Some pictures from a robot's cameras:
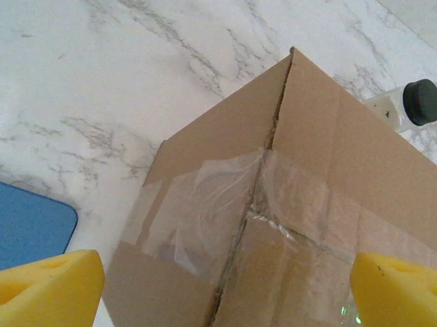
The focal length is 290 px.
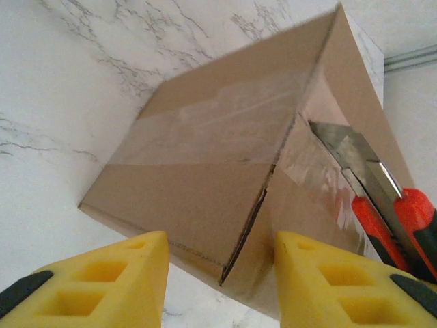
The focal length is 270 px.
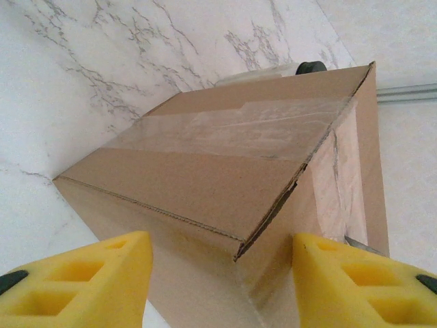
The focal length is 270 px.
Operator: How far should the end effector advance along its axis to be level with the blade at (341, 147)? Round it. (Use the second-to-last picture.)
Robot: Approx. 0.03 metres.
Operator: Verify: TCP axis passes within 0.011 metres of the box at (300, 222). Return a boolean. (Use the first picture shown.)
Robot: False
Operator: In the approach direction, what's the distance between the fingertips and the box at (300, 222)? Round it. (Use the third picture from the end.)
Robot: 0.01 metres or so.
